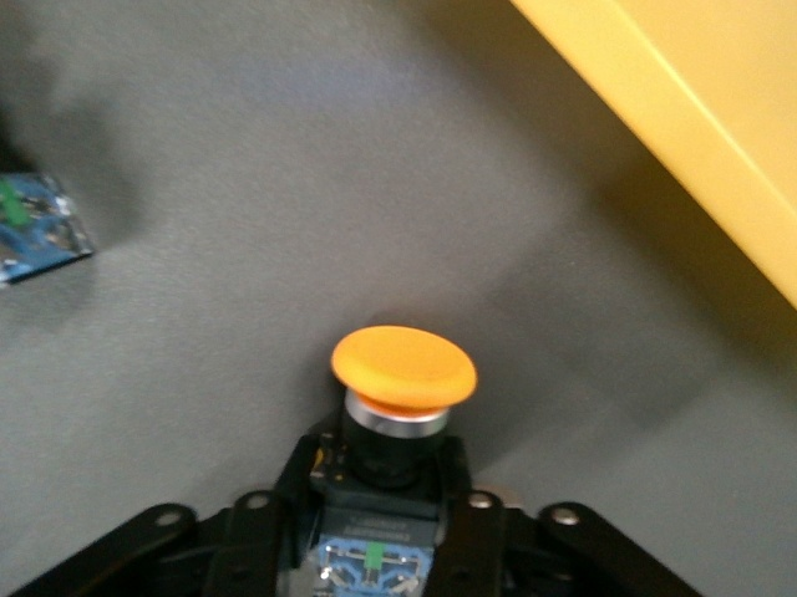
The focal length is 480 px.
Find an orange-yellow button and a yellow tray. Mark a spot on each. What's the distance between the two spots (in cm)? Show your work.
Orange-yellow button: at (400, 367), depth ≈ 13.0 cm
Yellow tray: at (699, 74), depth ≈ 13.1 cm
Offset in the image plane ≈ 11.5 cm
Depth offset = 13.1 - 13.0 = 0.1 cm
Straight-line distance = √(offset in the image plane² + depth offset²) = √(11.5² + 0.1²) = 11.5 cm
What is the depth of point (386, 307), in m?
0.15
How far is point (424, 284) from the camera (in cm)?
14.6
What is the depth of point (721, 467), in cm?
17.2
